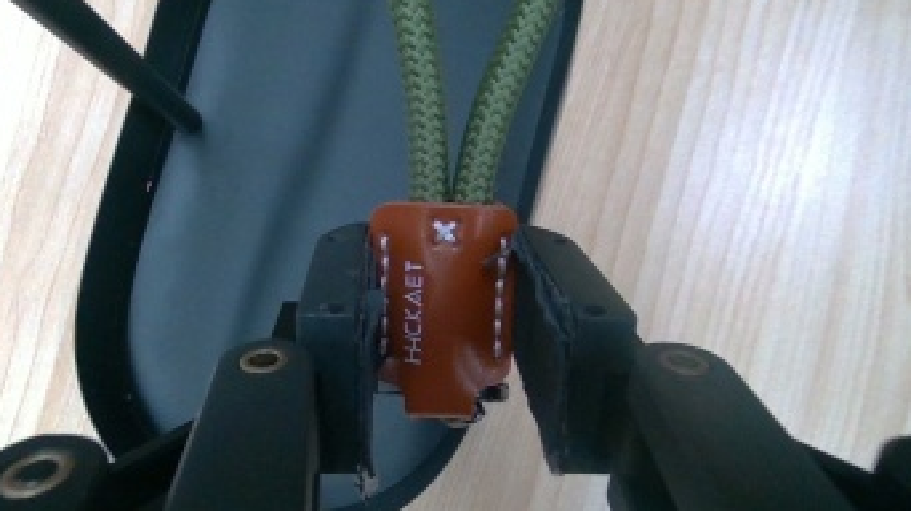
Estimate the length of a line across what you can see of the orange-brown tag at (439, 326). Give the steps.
Real size: about 3.5 cm
Opposite edges: (437, 416), (444, 205)
Apparent size = sqrt((444 - 437)^2 + (416 - 205)^2) = 211 px
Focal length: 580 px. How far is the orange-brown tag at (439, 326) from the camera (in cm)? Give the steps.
Distance = focal length * real size / apparent size = 580 * 3.5 / 211 = 9.6 cm
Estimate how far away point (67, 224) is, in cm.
24.2
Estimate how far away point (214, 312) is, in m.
0.240
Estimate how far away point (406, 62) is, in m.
0.099
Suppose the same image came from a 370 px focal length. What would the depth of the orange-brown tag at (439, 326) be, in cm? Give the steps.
Distance = focal length * real size / apparent size = 370 * 3.5 / 211 = 6.1 cm
